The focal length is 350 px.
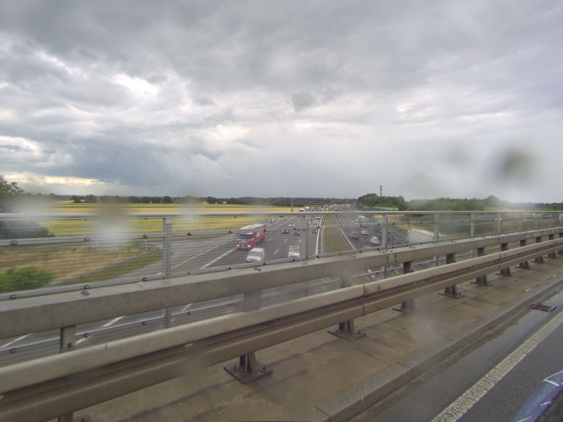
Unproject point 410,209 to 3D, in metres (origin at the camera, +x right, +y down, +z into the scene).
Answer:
(2.40, -0.02, 6.58)

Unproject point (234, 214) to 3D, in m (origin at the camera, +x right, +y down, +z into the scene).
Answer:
(-0.54, 0.04, 3.99)

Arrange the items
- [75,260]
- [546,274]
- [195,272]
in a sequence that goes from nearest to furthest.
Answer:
[546,274]
[195,272]
[75,260]

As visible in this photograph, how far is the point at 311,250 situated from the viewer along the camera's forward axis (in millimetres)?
4808

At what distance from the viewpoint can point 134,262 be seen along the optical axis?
48.9m

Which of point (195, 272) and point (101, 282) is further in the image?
point (195, 272)

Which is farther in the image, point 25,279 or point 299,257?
point 299,257

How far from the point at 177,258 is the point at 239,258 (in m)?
9.15

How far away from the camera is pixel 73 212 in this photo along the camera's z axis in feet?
9.39

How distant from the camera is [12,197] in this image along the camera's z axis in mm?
67773

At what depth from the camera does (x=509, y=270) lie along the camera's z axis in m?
7.35

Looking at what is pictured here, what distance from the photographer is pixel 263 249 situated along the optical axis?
169 ft

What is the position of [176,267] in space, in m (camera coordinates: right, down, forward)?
(-13.48, 6.98, 44.53)

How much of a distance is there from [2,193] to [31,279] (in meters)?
47.2

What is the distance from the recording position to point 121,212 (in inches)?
124

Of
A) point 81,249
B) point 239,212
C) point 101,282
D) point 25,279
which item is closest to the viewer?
point 239,212

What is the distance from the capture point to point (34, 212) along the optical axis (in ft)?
8.88

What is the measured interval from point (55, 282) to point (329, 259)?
112ft

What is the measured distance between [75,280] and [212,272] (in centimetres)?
1501

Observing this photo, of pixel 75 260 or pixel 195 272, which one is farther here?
pixel 75 260

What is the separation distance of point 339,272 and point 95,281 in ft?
89.7

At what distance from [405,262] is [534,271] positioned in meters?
44.0

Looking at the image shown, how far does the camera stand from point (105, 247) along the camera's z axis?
6245cm
